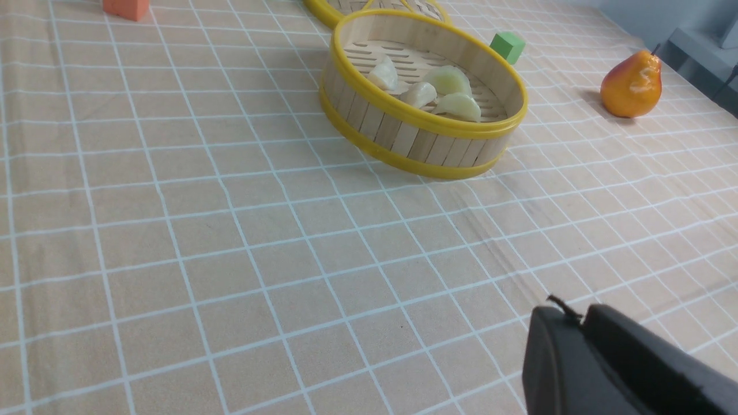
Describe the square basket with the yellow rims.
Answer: The basket with the yellow rims is round, not square, and has pale items inside it.
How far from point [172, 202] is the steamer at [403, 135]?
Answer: 8.6 inches
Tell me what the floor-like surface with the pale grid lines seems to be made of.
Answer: Tiles with light grout
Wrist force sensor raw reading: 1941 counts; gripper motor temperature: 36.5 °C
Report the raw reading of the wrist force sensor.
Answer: 1941 counts
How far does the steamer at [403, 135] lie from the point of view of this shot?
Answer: 19.7 inches
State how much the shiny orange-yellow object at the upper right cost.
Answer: I can't tell what it cost from a photo.
